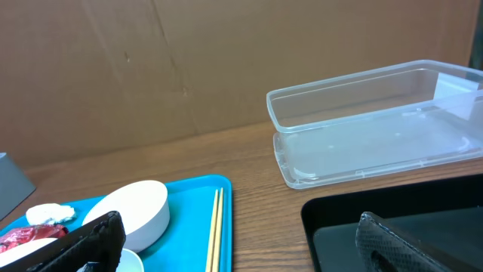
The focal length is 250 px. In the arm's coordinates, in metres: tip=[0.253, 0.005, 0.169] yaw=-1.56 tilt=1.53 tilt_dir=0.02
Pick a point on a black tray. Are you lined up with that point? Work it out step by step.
Black tray: pixel (436, 205)
Going straight down, the gripper lands: below the image
Error right in the image: about 0.198 m
Error up in the image: about 0.151 m
Image right, in the arm's axes = (cos(yaw), sin(yaw)) = (cos(-1.56), sin(-1.56)) = (0.011, -1.000)
Image up, in the arm's axes = (-sin(yaw), cos(yaw)) = (1.000, 0.011)
Move = error right * image right + error up * image up = 0.198 * (0.011, -1.000) + 0.151 * (1.000, 0.011) = (0.153, -0.196) m
New position = tip + move = (0.253, 0.005) + (0.153, -0.196) = (0.406, -0.191) m
Distance to move = sqrt(0.153^2 + (-0.196)^2) = 0.249 m
Lined up (within 0.02 m)? 0.249 >= 0.02, so no
